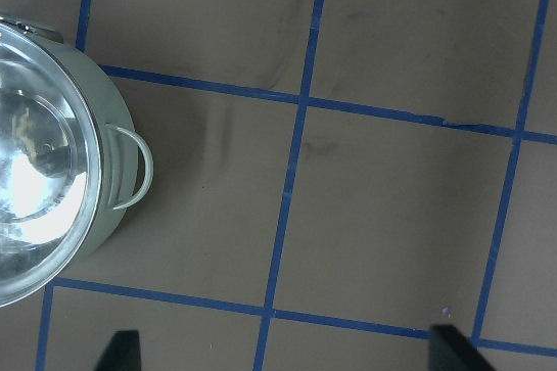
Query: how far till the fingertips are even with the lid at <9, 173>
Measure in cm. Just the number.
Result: 28.7
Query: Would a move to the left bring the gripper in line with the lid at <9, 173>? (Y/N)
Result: Y
